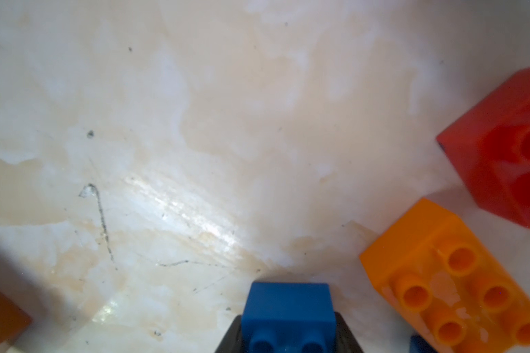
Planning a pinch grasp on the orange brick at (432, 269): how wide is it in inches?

1.2 inches

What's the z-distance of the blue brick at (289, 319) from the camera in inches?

3.0 inches

